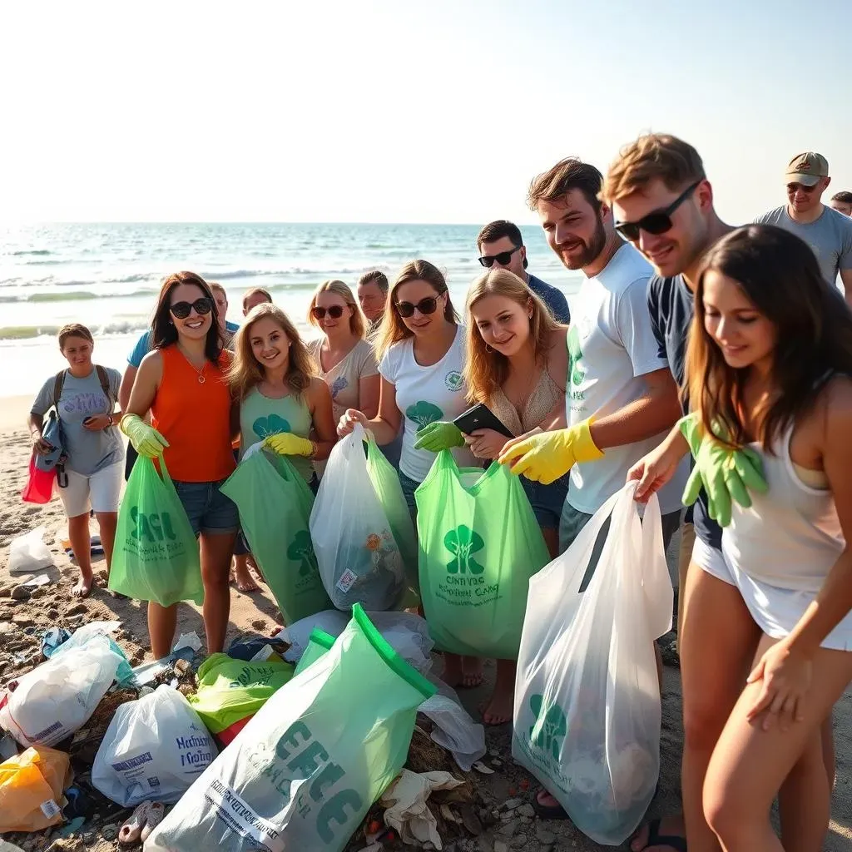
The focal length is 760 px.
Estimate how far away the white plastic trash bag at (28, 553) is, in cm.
425.4
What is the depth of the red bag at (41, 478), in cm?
398.0
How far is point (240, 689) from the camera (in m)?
2.584
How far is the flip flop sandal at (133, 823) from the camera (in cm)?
220.7
